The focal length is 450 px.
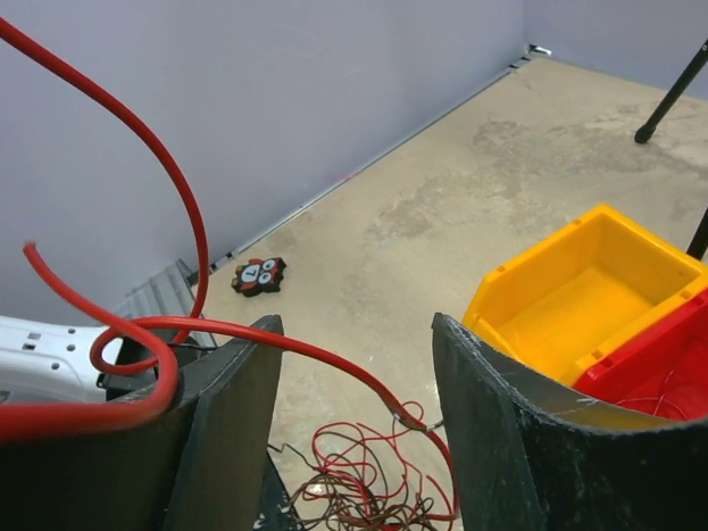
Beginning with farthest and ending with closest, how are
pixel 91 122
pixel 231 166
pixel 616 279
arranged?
pixel 231 166, pixel 91 122, pixel 616 279

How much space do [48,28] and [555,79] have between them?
69.8 centimetres

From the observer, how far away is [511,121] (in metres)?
0.682

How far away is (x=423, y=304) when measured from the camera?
51.5cm

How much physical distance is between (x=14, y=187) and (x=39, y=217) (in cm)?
4.7

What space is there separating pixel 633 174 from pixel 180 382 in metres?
0.605

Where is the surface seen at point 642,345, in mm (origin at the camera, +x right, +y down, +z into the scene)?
(217, 60, 330)

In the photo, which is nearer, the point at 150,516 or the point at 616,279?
the point at 150,516

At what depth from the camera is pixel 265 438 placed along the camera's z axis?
121mm

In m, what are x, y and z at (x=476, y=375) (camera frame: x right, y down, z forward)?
(0.025, 0.022, 0.090)

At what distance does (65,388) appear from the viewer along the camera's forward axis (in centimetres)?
36.6

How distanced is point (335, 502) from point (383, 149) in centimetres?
56.8

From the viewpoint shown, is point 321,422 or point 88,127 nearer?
point 321,422

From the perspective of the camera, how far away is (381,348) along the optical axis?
19.43 inches

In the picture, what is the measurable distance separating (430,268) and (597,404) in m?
0.473

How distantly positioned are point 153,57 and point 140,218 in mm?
217

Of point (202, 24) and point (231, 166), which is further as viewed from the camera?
point (231, 166)

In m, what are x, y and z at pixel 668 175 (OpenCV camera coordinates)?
(0.374, -0.107, 0.522)

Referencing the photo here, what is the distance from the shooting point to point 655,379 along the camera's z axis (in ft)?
1.245

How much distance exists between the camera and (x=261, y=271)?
23.90 inches

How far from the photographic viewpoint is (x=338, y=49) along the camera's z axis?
0.657 m

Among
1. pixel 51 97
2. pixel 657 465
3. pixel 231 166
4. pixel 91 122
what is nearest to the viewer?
pixel 657 465

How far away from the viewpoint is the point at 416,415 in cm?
43.2
